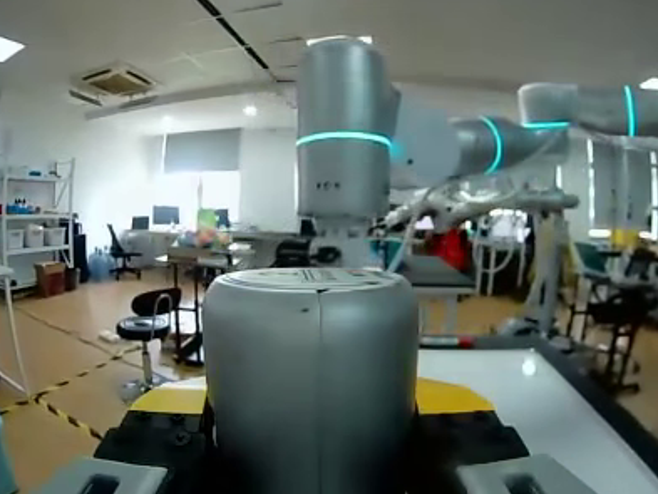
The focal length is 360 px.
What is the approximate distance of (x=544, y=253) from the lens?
2058mm

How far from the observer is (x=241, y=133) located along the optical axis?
5.032 m

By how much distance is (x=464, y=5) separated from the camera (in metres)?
2.064

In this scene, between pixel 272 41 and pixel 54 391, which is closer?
pixel 54 391

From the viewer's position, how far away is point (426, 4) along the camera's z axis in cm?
212.6

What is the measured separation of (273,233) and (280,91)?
76.62 inches

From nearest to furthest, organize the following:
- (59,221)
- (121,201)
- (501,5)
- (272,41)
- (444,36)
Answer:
(501,5), (444,36), (272,41), (59,221), (121,201)

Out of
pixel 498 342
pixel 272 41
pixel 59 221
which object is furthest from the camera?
pixel 59 221

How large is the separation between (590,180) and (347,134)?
16.248ft

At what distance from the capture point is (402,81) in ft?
12.047

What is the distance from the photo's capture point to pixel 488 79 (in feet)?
11.034

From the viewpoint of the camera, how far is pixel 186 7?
2.086m

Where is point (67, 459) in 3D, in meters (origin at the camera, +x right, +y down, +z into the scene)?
(-1.093, 0.932, 0.995)

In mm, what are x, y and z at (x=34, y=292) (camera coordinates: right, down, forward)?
(-3572, 612, 3197)

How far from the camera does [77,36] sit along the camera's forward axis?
2.081 metres

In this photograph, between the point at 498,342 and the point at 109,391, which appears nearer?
the point at 498,342

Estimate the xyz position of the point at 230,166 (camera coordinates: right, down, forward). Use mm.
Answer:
(-1479, -1199, 5081)

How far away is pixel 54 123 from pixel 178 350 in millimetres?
3836

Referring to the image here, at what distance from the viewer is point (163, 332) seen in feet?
5.459

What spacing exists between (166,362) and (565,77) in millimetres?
4586

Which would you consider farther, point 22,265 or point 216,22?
point 22,265

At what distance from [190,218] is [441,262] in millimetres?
4122

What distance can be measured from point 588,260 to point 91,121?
6.096m
